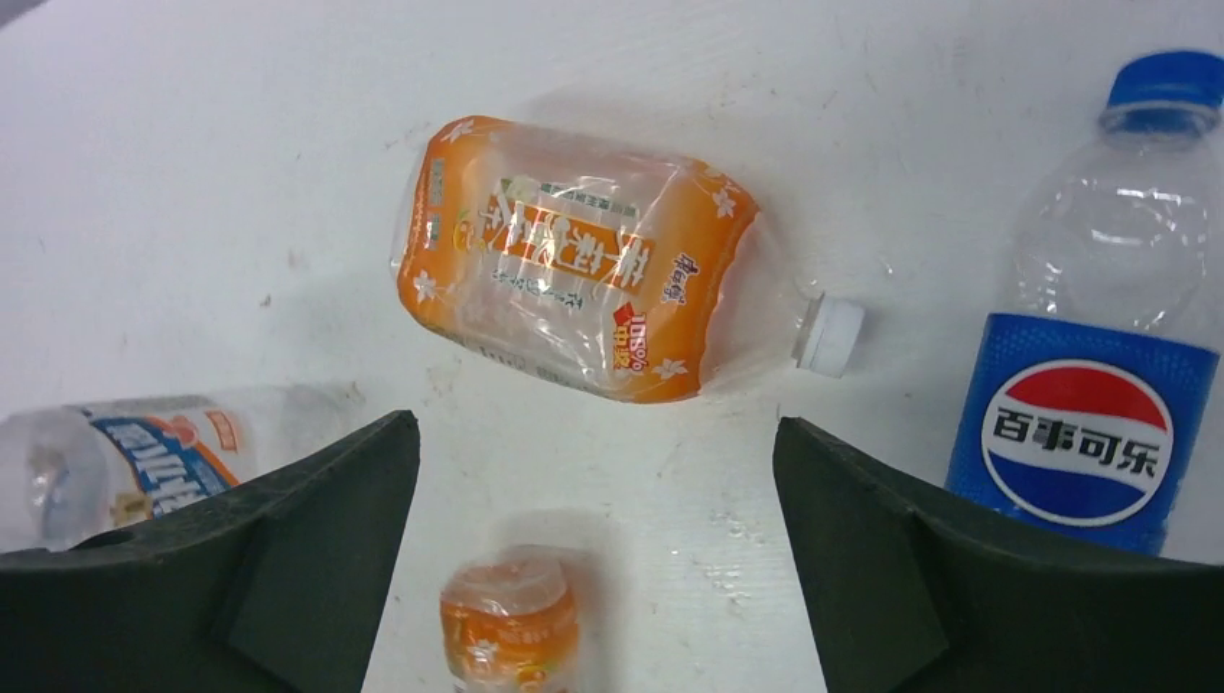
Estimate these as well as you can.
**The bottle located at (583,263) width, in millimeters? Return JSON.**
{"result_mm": 95}

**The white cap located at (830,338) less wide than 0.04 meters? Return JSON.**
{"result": true}

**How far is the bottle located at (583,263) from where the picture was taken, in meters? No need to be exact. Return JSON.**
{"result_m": 0.24}

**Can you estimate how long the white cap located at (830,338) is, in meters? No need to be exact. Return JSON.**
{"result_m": 0.03}

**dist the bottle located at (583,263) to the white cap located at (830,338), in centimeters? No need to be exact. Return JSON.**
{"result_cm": 10}

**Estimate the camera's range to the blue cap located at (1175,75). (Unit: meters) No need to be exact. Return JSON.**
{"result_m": 0.21}

